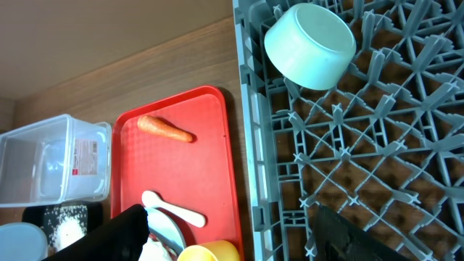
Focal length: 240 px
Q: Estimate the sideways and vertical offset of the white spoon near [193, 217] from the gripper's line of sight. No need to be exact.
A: Left: 7 centimetres, then down: 25 centimetres
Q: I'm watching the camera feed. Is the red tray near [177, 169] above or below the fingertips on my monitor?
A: Above
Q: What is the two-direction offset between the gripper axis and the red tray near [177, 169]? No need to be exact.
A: Left: 10 centimetres, then down: 19 centimetres
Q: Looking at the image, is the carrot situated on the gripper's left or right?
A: Left
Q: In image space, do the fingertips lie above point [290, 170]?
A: No
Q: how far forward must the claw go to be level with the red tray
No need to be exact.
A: Roughly 32 centimetres
